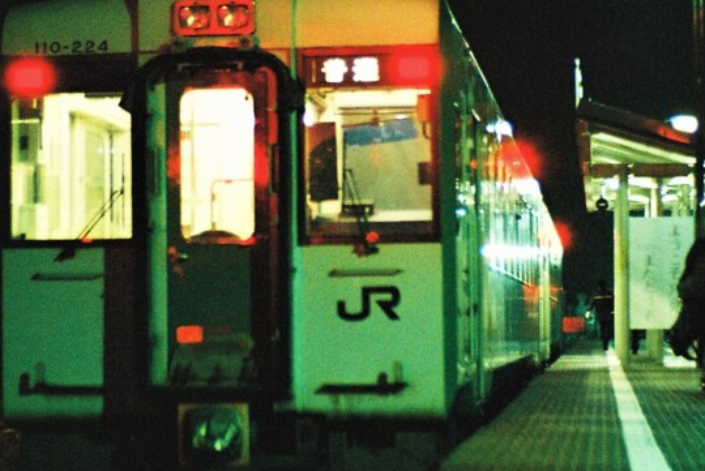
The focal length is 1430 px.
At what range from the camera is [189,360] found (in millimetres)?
7596

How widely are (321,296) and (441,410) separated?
0.87 m

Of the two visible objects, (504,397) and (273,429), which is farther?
(504,397)

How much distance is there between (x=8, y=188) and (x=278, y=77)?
5.35 ft

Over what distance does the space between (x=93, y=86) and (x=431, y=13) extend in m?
1.89

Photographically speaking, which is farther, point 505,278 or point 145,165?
point 505,278

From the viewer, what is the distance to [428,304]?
299 inches

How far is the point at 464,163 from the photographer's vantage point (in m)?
8.58

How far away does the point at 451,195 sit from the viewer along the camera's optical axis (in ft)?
25.5

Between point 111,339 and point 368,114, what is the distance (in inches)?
73.0

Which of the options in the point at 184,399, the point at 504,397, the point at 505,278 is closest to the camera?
the point at 184,399

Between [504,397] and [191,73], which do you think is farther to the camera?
[504,397]

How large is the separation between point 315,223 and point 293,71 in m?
0.83

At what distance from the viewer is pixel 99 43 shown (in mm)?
7803

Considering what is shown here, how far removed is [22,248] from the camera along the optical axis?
7.78 meters

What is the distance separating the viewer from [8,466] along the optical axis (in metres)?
10.0

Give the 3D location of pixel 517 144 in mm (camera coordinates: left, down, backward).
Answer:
(-1788, -993, -15608)

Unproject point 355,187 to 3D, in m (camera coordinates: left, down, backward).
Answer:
(-0.02, -0.26, -7.71)

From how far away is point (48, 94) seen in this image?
25.7 feet

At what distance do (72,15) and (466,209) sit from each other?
263 cm

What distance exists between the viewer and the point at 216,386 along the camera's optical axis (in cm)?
747

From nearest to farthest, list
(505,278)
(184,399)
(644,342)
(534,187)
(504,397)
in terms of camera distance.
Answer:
1. (184,399)
2. (505,278)
3. (504,397)
4. (534,187)
5. (644,342)

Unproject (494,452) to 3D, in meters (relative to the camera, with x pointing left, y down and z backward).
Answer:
(-0.84, 1.29, -8.60)
